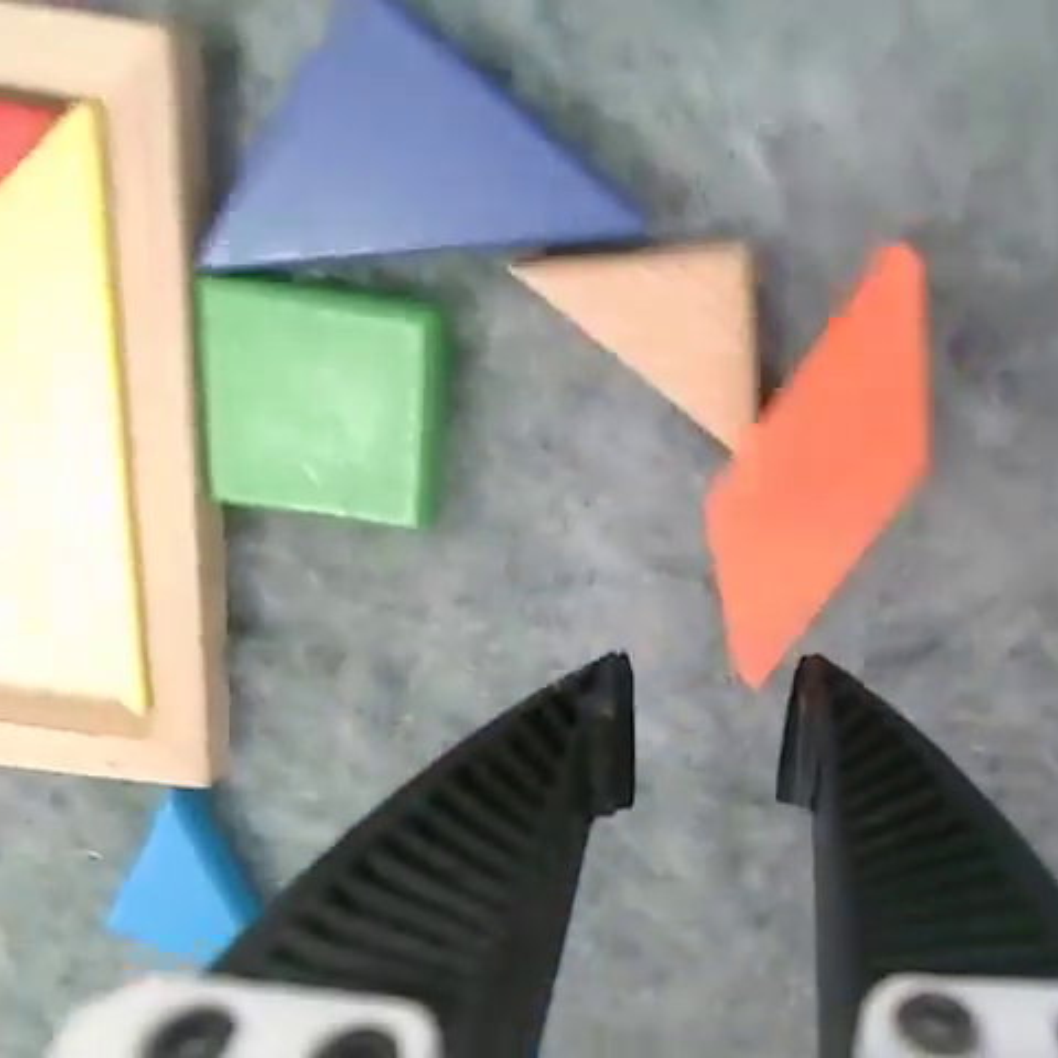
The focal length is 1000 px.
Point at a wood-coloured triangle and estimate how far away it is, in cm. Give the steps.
Position in the image: (668, 320)
Opposite edges: (620, 360), (714, 243)
Apparent size = √((714 − 620)² + (360 − 243)²) = 150 px
Physical size ≈ 2.2 cm
Distance from the camera = focal length × physical size ÷ apparent size = 1000 × 2.2 ÷ 150 = 14.7 cm
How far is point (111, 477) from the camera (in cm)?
15.7
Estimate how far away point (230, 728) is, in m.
0.185
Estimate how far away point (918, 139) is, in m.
0.145
